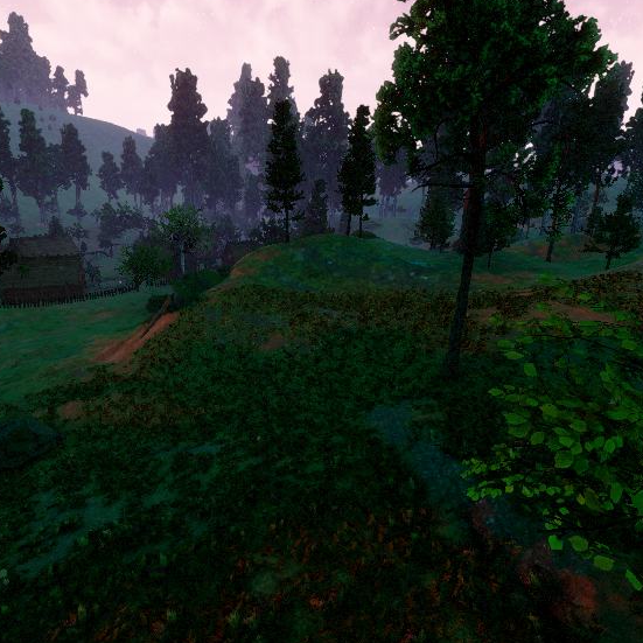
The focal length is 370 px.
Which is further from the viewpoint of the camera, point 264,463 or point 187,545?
point 264,463

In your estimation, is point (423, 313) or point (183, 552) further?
point (423, 313)

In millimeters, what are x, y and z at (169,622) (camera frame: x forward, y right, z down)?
(7638, -2980, 5894)

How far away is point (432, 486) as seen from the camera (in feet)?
38.4

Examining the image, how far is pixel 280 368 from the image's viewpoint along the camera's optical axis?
87.3ft

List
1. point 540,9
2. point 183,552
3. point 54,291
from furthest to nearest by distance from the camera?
point 54,291
point 540,9
point 183,552

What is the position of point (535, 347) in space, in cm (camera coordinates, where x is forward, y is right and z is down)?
(2167, 1228, 143)

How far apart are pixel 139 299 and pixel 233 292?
39342 mm

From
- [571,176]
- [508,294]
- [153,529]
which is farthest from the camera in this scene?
[571,176]

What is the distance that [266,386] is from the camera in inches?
971

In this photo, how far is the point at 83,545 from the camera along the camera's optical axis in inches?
417

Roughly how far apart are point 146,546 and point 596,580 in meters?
10.7

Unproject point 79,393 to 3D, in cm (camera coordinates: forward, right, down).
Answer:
(2888, -1855, 550)

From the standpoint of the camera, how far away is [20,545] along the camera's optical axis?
12.9m

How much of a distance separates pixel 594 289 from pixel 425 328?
1461cm

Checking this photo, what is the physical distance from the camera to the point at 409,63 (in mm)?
12367

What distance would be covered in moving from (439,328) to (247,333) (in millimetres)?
15219

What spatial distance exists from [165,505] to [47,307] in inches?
2463

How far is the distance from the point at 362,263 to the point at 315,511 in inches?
1450

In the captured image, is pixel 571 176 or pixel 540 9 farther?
pixel 571 176

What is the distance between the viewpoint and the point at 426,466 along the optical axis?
42.0ft

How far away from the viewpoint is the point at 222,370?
27.8 m

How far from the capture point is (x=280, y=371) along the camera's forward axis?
2618 centimetres
